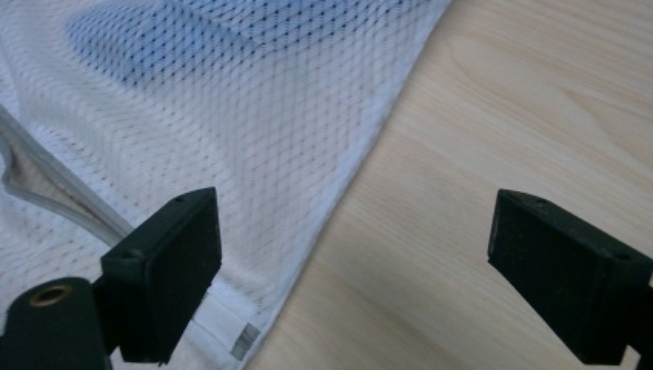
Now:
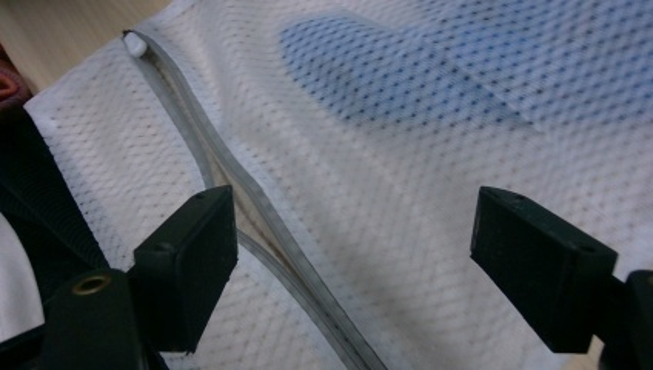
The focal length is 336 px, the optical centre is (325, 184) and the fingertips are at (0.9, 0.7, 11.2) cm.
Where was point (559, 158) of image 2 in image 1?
[299, 65]
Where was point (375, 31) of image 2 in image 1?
[134, 3]
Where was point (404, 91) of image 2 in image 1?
[161, 44]
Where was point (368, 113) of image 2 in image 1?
[138, 70]
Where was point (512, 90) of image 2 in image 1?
[239, 18]
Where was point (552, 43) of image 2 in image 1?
out of view
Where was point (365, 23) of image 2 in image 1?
[128, 0]
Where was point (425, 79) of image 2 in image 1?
[175, 29]
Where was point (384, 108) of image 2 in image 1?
[148, 62]
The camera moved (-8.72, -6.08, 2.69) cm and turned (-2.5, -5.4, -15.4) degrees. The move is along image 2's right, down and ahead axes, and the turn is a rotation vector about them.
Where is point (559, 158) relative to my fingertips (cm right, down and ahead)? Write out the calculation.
Match in image 1: (299, 65)
Lens distortion: small
With the camera's turn undone = (299, 65) rotated by (2.5, 5.4, 15.4) degrees = (365, 50)
Parallax in x = 365 - 559 = -194 px
Pixels from centre = 365 - 325 = 40 px
Depth = (focal length · move right - pixels from centre · move ahead) / parallax = (336 · (-8.72) - 40 · 2.69) / (-194) = (-2929.92 - 107.6) / (-194) = -3037.52 / (-194) = 15.7 cm
Right of the camera = (x - centre x) · depth / focal length = (559 - 325) · 15.7 / 336 = 10.9 cm
Down from the camera = (y - centre y) · depth / focal length = (158 - 184) · 15.7 / 336 = -1.2 cm
Offset = (right, down, depth) - fingertips = (10.9, -1.2, 15.7) - (0.9, 0.7, 11.2) = (10.0, -1.9, 4.5) cm
Between the fingers? no
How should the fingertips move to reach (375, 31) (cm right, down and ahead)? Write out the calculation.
Match in image 1: (134, 3)
Lens distortion: small
With the camera's turn undone = (134, 3) rotated by (2.5, 5.4, 15.4) degrees = (224, -48)
Parallax in x = 224 - 375 = -151 px
Pixels from centre = 224 - 325 = -101 px
Depth = (focal length · move right - pixels from centre · move ahead) / parallax = (336 · (-8.72) - (-101) · 2.69) / (-151) = (-2929.92 - (-271.69)) / (-151) = -2658.23 / (-151) = 17.6 cm
Right of the camera = (x - centre x) · depth / focal length = (375 - 325) · 17.6 / 336 = 2.6 cm
Down from the camera = (y - centre y) · depth / focal length = (31 - 184) · 17.6 / 336 = -8.0 cm
Offset = (right, down, depth) - fingertips = (2.6, -8.0, 17.6) - (0.9, 0.7, 11.2) = (1.7, -8.7, 6.4) cm
Between the fingers? no
